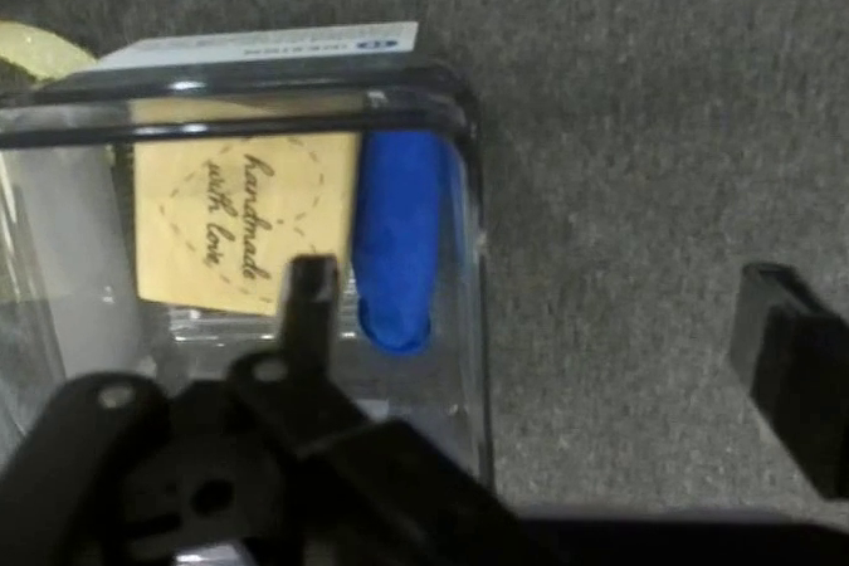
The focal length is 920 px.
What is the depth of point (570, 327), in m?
0.276
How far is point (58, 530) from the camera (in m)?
0.089
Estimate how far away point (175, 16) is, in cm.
24.8
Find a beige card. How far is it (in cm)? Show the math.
Position in the image: (245, 200)
Endpoints: (137, 230), (350, 222)
Span in the image = sqrt((350 - 137)**2 + (230 - 222)**2) = 213 px
Physical span ~ 5.3 cm
Depth = focal length * physical span / span in the image = 920 * 5.3 / 213 = 22.9 cm
